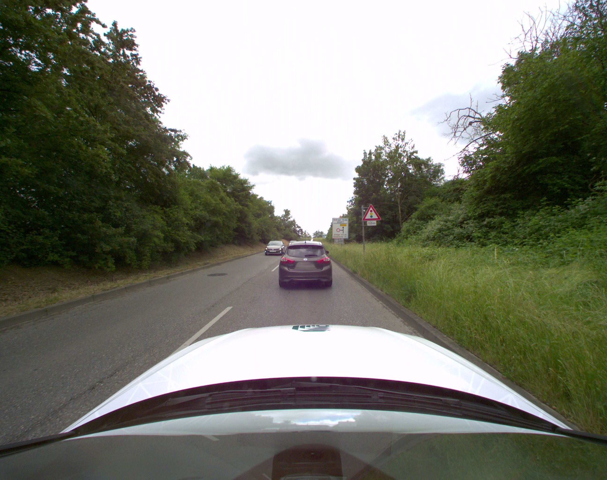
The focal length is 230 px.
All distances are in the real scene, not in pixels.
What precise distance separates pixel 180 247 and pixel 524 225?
661 inches

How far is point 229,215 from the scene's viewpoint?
17.1m

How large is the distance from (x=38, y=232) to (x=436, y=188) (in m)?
36.5

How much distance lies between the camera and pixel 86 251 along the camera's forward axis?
8.37m

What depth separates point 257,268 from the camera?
12.3 m

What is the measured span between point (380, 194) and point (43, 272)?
30.2m

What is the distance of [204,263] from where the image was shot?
13.8 meters

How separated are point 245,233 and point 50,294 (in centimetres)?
2097

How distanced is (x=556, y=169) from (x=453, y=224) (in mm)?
5612

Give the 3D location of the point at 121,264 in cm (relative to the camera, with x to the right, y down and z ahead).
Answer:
(-759, 103, 928)

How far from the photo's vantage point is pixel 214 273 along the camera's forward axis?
1055cm

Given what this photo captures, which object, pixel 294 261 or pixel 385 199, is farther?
pixel 385 199

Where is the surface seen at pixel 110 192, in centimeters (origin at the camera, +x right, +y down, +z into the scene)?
(-764, -177, 882)

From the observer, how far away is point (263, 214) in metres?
37.8

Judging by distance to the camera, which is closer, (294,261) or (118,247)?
(294,261)

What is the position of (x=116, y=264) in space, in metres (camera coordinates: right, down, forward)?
(-7.65, 1.02, 9.10)

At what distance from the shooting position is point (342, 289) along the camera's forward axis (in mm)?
7161

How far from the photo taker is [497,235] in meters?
11.5

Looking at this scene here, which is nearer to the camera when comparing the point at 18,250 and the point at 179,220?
the point at 18,250

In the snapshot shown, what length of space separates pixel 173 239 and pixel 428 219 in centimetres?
2091

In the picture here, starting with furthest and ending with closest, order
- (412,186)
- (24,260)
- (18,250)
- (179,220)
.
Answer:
(412,186), (179,220), (24,260), (18,250)

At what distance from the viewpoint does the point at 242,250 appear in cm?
2544

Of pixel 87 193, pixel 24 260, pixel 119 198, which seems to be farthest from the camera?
pixel 119 198
